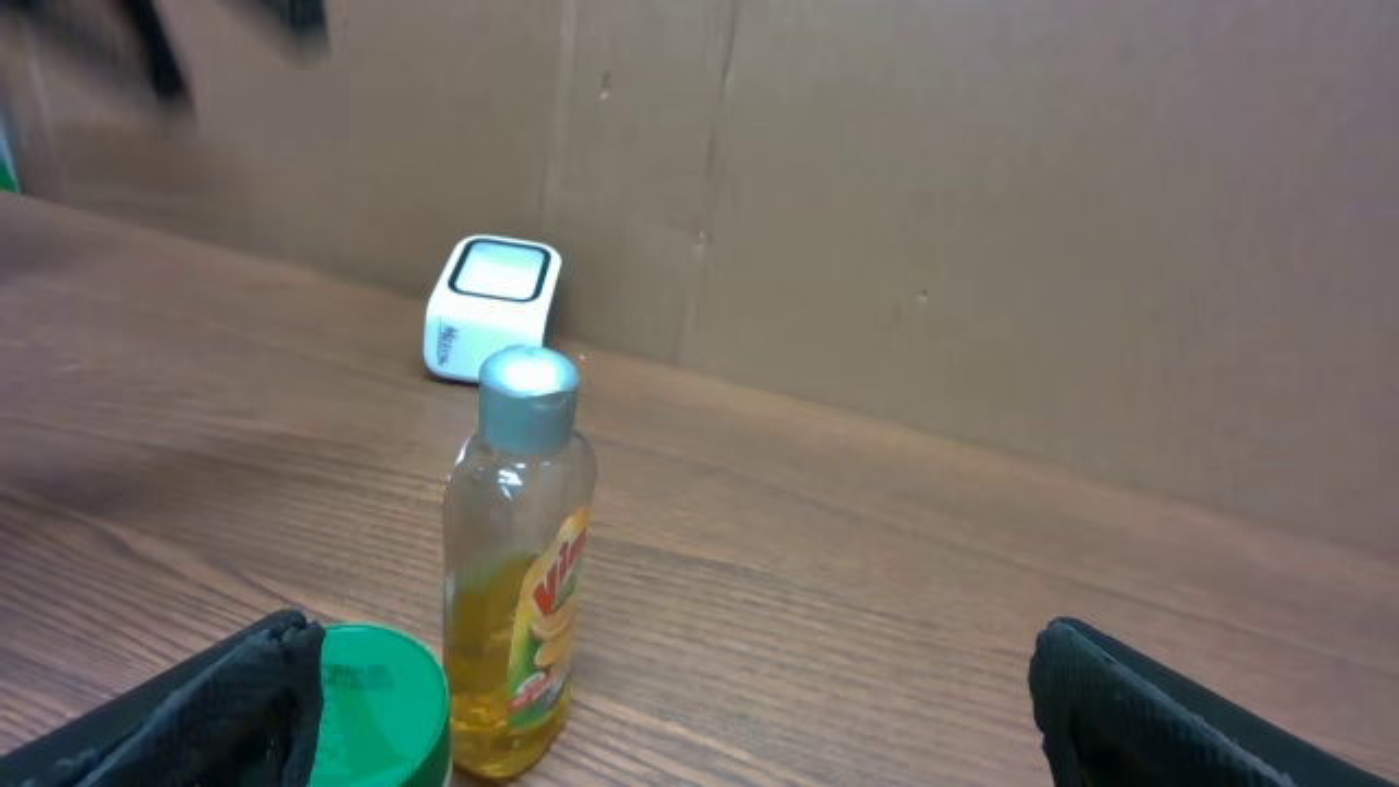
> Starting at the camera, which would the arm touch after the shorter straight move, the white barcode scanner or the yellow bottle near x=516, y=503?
the yellow bottle
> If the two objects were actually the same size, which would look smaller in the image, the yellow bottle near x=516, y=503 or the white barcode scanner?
the white barcode scanner
